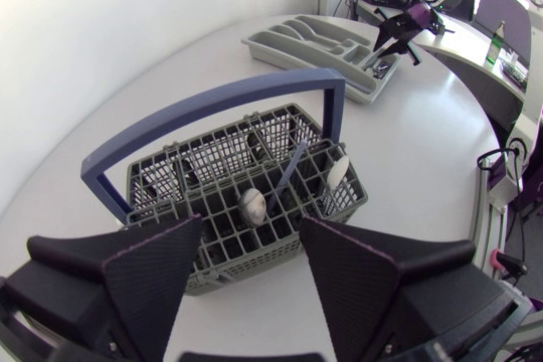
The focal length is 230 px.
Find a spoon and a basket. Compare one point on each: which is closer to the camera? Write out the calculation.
Spoon: pixel (252, 204), depth: about 17.7 cm
Basket: pixel (191, 166), depth: about 24.3 cm
Compare the depths: 17.7 < 24.3
Closer: spoon
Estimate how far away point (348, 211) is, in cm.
19.7
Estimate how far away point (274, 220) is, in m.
0.191
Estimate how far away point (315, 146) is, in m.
0.216
